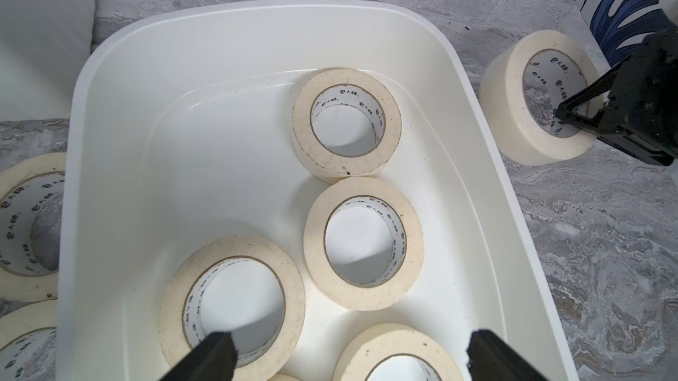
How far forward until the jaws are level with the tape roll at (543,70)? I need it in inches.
Still 11.5 in.
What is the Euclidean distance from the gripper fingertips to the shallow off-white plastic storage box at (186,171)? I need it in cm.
26.5 cm in a straight line.
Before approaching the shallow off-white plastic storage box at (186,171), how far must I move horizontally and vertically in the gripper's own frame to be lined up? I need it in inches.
Move 6.6 in left and 1.0 in down.
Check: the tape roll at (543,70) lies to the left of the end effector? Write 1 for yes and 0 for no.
0
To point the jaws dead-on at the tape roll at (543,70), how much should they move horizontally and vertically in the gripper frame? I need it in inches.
Move 8.9 in right and 2.2 in up.
